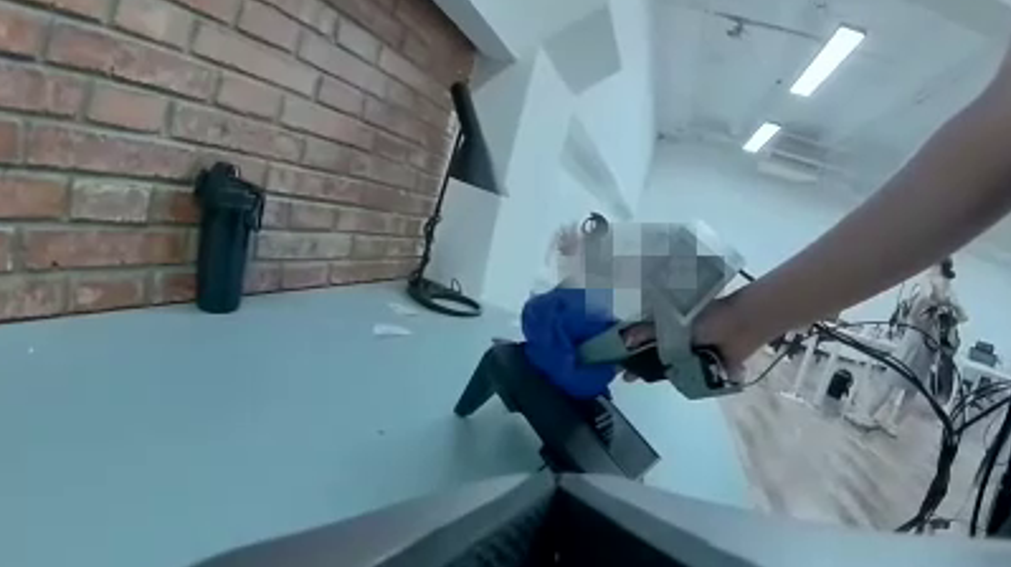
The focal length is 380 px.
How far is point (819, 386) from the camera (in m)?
4.13
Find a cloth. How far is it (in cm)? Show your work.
Location: (558, 322)
Edge pixels: (566, 289), (572, 392)
Size in pixels = √((572 - 566)² + (392 - 289)²) = 103 px
Actual size ≈ 11.1 cm
Distance from the camera = focal length · actual size / size in pixels = 380 · 11.1 / 103 = 41.0 cm
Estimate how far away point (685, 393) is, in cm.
35.3
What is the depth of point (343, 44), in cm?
59.9
